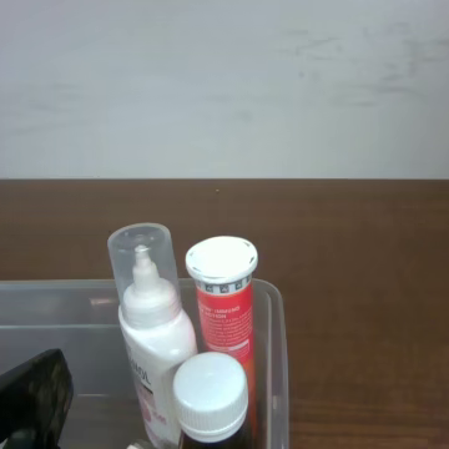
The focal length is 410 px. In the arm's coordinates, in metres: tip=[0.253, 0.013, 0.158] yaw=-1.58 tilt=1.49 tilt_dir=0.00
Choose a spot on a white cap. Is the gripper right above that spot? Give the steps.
White cap: at (211, 391)
Spot straight below the gripper: below the picture
Gap right in the picture ≈ -0.022 m
Gap up in the picture ≈ 0.041 m
Picture right, in the arm's axes = (cos(yaw), sin(yaw)) = (cos(-1.58), sin(-1.58)) = (-0.009, -1.000)
Picture up, in the arm's axes = (-sin(yaw), cos(yaw)) = (1.000, -0.009)
Move = gap right × picture right + gap up × picture up = -0.022 × (-0.009, -1.000) + 0.041 × (1.000, -0.009) = (0.041, 0.022) m
New position = tip + move = (0.253, 0.013) + (0.041, 0.022) = (0.294, 0.035) m
Distance to move = √(0.041² + 0.022²) = 0.047 m
Lined up (within 0.02 m)? 0.047 ≥ 0.02, so no
